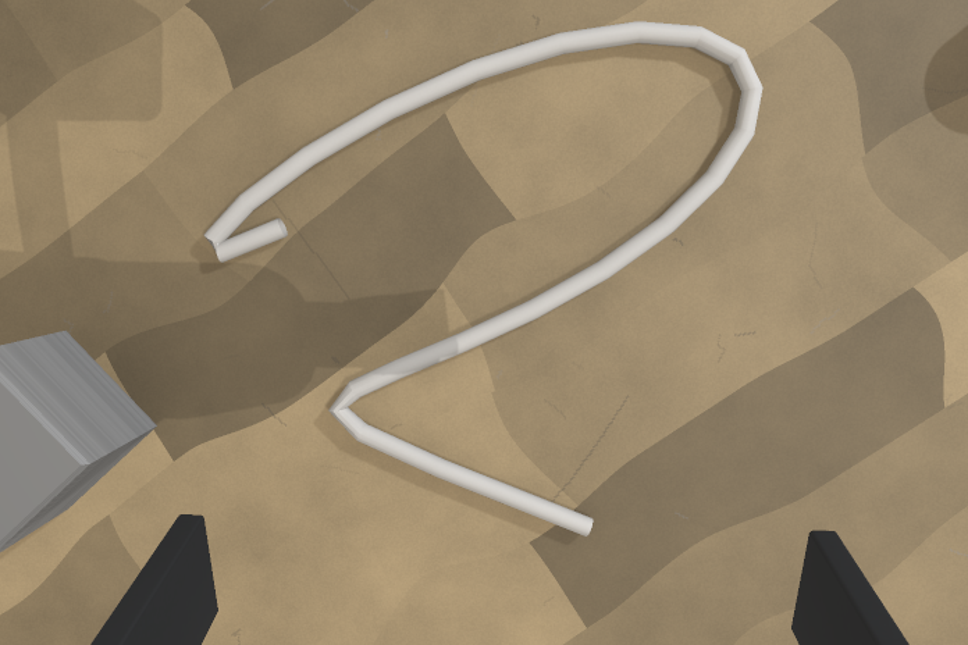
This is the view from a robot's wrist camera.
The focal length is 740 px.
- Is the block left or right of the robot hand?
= left
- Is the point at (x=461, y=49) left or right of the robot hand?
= left
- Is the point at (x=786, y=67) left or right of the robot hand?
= right
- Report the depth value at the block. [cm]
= 22.1
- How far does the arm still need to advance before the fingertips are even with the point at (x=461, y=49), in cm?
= 16.6
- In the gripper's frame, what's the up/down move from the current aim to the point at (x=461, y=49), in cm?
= up by 7.6
